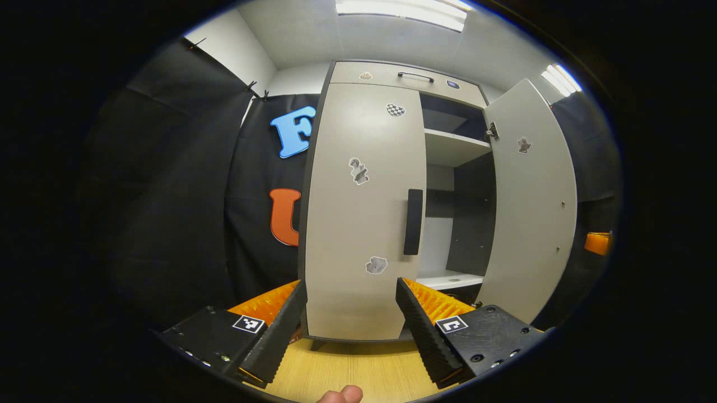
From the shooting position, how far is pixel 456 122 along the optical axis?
1.650 ft

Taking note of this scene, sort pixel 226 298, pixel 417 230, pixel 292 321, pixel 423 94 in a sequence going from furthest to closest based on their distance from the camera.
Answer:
pixel 226 298
pixel 423 94
pixel 417 230
pixel 292 321

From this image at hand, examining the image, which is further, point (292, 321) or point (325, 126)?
point (325, 126)

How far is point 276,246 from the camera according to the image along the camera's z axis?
0.725m

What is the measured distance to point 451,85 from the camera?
0.380 metres

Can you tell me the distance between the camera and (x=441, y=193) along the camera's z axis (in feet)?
2.050

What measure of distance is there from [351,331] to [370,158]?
1.522 feet

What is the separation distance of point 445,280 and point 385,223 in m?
0.308

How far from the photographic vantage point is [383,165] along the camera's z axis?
35.4 centimetres

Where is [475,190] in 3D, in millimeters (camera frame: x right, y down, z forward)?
(380, -50, 487)

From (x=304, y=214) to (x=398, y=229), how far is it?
0.190 meters

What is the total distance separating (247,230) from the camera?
0.712 m

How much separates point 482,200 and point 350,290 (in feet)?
1.525

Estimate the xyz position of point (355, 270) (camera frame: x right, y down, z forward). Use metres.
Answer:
(-0.003, 0.154, 0.342)

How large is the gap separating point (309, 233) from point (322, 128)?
0.833 ft

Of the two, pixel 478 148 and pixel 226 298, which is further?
pixel 226 298

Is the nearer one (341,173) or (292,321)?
(292,321)

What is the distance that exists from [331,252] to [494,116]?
583mm

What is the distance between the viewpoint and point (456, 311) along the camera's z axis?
0.255 feet

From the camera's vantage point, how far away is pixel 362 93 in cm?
36.7

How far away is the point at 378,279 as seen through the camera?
1.121 ft

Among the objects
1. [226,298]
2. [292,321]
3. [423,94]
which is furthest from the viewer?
[226,298]

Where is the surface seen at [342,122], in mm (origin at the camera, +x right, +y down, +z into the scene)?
(-33, -204, 357)
